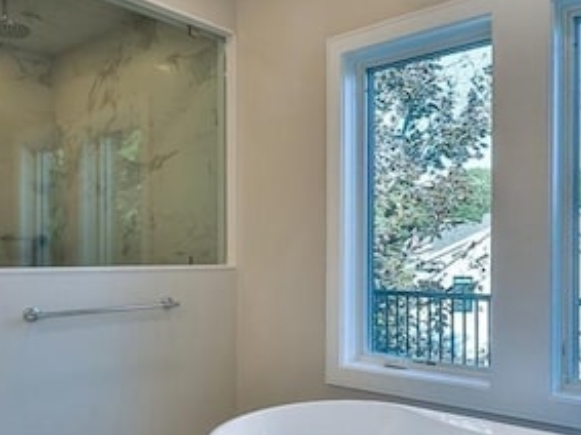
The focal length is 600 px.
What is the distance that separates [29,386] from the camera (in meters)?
2.52

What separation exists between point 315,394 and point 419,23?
5.60ft

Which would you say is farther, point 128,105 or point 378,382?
point 128,105

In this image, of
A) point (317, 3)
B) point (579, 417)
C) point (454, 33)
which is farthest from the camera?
point (317, 3)

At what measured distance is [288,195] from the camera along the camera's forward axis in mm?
2960

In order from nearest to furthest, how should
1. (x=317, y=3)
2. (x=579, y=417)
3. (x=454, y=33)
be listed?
(x=579, y=417), (x=454, y=33), (x=317, y=3)

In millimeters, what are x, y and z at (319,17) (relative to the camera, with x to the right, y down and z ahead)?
(157, -923, 2840)

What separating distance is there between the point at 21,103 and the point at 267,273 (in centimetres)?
136

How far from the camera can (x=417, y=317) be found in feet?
8.29

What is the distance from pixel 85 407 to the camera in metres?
2.68

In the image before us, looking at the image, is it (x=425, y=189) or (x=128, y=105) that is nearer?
(x=425, y=189)

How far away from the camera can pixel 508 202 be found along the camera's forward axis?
2084mm

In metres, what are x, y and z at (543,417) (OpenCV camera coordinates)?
(0.89, 0.70, 1.94)

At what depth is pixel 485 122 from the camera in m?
2.30

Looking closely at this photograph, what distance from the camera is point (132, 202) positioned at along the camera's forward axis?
3.11m

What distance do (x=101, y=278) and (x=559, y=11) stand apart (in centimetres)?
214

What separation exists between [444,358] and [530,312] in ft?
1.73

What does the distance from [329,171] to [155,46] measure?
3.72 feet

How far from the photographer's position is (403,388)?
94.4 inches

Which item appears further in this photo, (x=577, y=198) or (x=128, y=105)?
(x=128, y=105)

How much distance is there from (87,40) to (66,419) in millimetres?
1719

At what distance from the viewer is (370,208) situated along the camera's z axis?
107 inches

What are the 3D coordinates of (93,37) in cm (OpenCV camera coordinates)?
(-89, -83, 304)
